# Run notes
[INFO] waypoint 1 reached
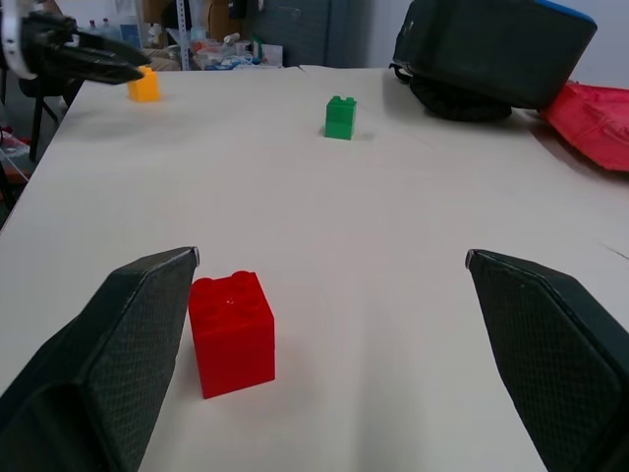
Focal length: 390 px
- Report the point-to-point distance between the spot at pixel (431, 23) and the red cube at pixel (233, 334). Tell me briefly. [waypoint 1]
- Around 48.0 cm.
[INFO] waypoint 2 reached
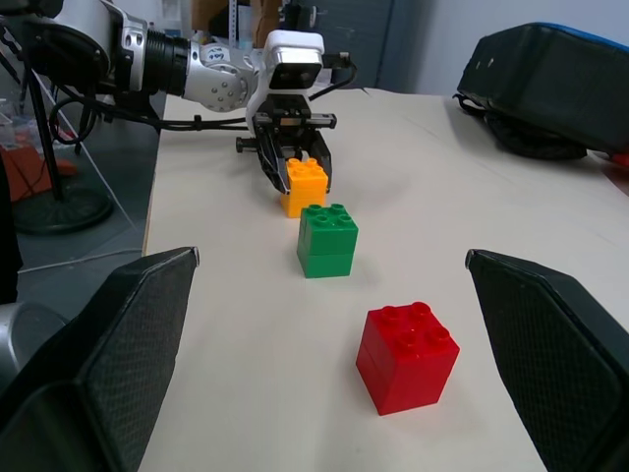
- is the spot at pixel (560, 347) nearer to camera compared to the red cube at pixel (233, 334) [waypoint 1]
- yes
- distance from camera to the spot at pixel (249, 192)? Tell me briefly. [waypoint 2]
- Roughly 35.4 cm.
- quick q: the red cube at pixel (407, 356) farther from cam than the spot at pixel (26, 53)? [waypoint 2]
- no
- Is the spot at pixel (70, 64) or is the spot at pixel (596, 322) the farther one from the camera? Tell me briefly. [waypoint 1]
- The spot at pixel (70, 64) sits farther back.
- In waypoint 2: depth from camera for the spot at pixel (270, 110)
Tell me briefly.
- About 34.4 cm.
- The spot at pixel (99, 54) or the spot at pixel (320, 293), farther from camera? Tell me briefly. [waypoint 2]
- It's the spot at pixel (99, 54).
